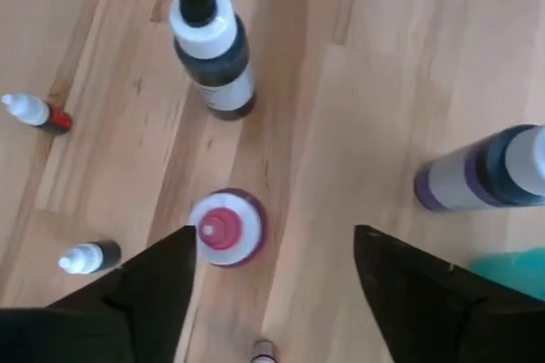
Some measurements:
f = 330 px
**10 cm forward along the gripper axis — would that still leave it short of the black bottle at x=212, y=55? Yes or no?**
no

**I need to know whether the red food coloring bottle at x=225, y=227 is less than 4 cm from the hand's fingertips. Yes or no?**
yes

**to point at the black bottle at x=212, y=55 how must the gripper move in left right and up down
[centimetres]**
2.6 cm left and 5.8 cm up in the gripper frame.

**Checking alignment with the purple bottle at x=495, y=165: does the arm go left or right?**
That's right.

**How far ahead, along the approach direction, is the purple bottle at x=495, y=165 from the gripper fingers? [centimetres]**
Close to 3.3 cm.

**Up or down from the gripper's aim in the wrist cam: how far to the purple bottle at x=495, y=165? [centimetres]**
1.5 cm up relative to the gripper axis.

